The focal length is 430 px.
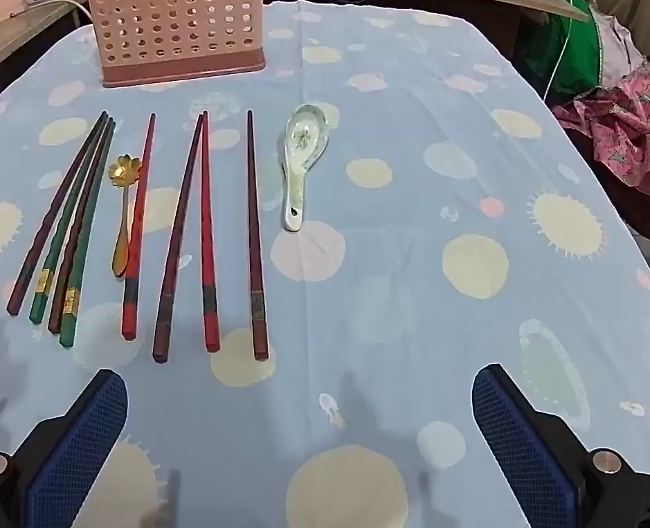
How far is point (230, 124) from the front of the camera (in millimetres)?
349

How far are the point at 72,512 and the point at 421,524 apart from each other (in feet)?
0.47

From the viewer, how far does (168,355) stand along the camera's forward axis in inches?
8.33

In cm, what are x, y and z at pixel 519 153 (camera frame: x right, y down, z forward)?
(17.1, -9.5, 34.0)

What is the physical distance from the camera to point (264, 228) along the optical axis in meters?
0.27

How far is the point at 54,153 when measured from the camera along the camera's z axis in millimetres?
326

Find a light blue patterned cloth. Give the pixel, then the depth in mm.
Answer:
(437, 204), 293 mm

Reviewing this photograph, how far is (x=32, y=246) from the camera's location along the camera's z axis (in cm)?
25.5

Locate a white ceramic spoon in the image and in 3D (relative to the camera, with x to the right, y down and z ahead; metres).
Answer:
[302,165], at (-0.016, -0.073, 0.315)

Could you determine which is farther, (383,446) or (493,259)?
(493,259)

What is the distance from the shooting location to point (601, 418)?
191mm

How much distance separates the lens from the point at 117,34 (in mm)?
361

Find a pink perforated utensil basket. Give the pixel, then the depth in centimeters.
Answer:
[183, 12], 35.7 centimeters

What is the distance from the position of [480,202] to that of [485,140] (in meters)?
0.09

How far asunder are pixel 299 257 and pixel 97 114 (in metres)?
0.28

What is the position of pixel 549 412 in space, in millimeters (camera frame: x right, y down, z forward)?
(120, 79, 196)

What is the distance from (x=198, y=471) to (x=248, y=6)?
1.352 feet

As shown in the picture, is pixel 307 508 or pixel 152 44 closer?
pixel 307 508

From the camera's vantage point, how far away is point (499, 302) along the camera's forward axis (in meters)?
0.24

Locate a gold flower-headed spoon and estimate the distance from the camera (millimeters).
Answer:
(124, 211), 281 millimeters

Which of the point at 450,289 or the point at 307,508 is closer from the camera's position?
the point at 307,508
